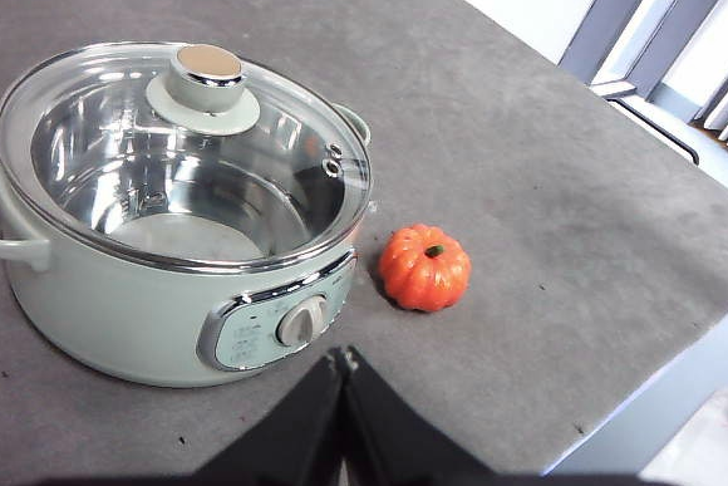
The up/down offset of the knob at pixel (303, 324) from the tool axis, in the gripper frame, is 9.8cm down.
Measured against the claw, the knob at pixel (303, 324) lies left.
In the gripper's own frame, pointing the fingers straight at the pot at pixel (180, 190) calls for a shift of 14.0cm to the left and 5.2cm down.
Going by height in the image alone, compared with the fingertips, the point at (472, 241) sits higher.
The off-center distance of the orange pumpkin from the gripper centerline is 7.3cm to the right.
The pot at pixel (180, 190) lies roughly 39.5cm from the fingertips.
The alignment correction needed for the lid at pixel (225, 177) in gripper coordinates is 10.0cm to the left and 4.1cm down.
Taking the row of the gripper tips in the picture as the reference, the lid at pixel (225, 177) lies above it.
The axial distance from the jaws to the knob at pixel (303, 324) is 20.6cm.
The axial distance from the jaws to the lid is 36.5cm.
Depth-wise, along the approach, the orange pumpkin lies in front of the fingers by 34.0cm.
